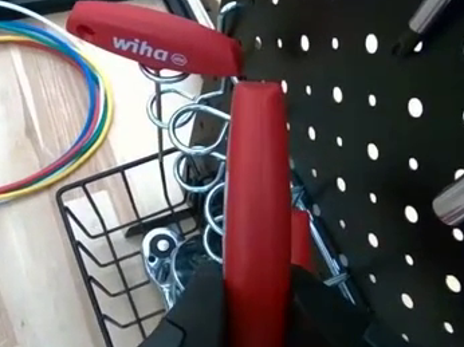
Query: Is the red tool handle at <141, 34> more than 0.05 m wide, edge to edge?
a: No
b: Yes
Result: a
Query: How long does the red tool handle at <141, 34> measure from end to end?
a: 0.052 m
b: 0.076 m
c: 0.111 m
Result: b
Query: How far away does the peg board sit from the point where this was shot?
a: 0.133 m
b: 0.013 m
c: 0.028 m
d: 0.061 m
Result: a
